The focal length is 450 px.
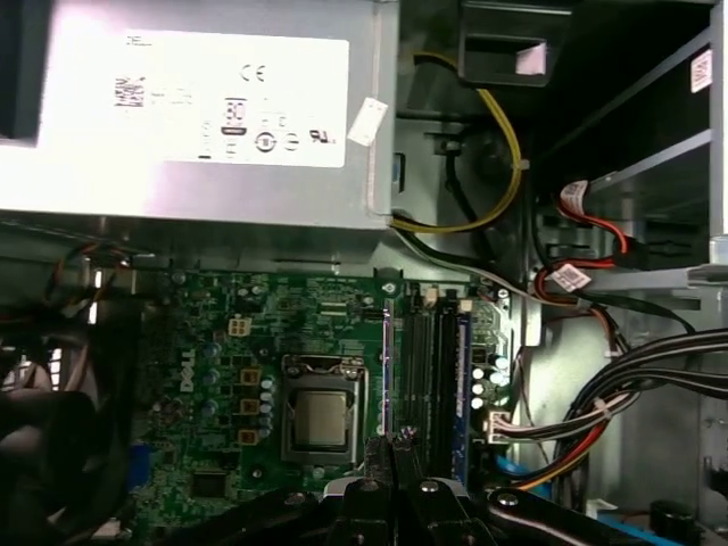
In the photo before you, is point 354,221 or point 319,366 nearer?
point 354,221

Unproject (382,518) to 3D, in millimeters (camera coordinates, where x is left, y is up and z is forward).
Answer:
(-4, -47, 88)

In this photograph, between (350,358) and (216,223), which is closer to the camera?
(216,223)

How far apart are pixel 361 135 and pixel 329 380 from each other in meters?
0.172

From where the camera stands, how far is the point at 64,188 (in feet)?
0.463

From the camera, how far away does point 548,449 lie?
0.270 meters

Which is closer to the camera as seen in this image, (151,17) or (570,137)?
(151,17)

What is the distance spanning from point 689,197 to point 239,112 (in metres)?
0.225

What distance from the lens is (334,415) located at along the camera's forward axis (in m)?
0.275

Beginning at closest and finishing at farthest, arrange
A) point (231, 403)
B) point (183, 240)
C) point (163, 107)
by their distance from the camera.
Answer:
point (163, 107), point (183, 240), point (231, 403)

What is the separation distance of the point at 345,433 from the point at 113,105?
212mm

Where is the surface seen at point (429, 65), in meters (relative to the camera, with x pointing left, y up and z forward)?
(-0.034, 0.109, 0.228)

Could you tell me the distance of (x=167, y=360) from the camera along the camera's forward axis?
0.279 meters

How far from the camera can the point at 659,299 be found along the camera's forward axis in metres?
0.238

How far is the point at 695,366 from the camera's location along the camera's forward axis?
0.709 ft

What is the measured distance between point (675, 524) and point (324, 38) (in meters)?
0.322

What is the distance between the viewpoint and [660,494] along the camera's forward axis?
305 mm

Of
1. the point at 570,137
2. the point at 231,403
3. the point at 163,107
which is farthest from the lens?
the point at 231,403

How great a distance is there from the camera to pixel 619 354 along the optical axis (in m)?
0.250

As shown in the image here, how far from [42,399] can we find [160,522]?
14.9 centimetres

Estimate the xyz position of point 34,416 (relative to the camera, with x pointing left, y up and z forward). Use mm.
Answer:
(120, -50, 163)

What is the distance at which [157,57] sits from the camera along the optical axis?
0.144 metres

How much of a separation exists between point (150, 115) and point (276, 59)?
44 millimetres
